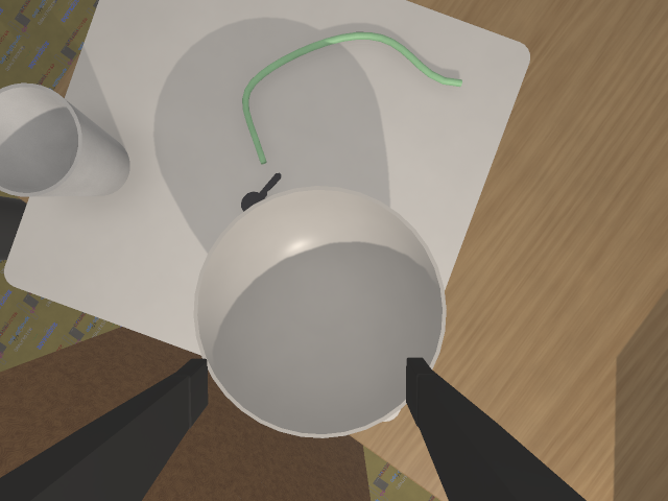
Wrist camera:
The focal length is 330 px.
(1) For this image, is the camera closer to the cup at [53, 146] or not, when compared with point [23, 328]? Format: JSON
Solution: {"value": true}
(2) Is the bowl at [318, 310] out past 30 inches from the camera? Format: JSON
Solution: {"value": false}
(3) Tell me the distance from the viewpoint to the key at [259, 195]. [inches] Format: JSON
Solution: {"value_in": 13.0}
